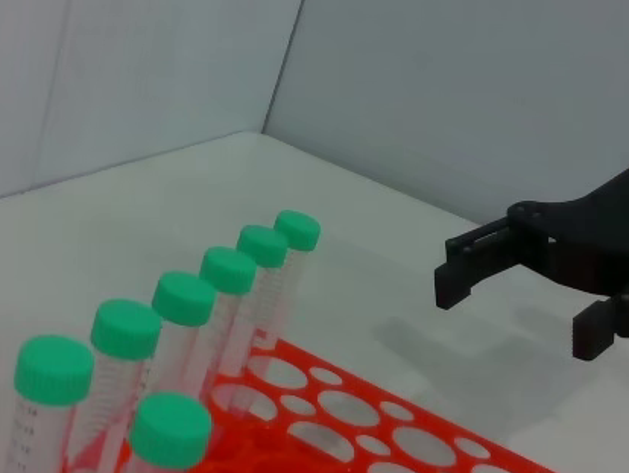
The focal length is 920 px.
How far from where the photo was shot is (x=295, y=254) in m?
0.397

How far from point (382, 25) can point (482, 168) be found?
6.69 inches

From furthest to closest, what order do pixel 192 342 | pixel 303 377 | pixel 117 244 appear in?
pixel 117 244
pixel 303 377
pixel 192 342

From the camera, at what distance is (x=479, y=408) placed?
1.866 ft

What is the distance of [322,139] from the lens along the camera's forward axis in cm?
97.1

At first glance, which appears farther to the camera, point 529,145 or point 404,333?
point 529,145

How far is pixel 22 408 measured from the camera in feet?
0.804

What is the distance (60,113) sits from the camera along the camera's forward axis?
63.4 centimetres

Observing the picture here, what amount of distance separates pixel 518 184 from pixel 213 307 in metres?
0.646

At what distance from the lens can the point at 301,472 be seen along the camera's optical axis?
1.148ft

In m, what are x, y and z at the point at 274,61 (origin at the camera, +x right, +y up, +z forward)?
(-0.041, 0.177, 0.943)

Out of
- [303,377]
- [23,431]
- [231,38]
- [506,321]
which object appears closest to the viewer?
[23,431]

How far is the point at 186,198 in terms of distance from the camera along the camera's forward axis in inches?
28.80

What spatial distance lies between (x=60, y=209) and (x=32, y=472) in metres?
0.399

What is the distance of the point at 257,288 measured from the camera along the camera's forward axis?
380mm

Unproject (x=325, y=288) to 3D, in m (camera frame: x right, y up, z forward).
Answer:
(0.008, -0.037, 0.662)

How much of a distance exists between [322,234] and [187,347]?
0.451 metres

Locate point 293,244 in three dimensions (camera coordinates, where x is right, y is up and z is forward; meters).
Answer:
(-0.009, -0.003, 0.398)

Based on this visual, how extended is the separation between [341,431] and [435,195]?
1.903ft

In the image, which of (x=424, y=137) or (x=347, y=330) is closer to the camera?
(x=347, y=330)

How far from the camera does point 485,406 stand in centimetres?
57.3

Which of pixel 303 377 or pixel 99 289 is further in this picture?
pixel 99 289

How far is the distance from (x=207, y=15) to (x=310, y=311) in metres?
0.291
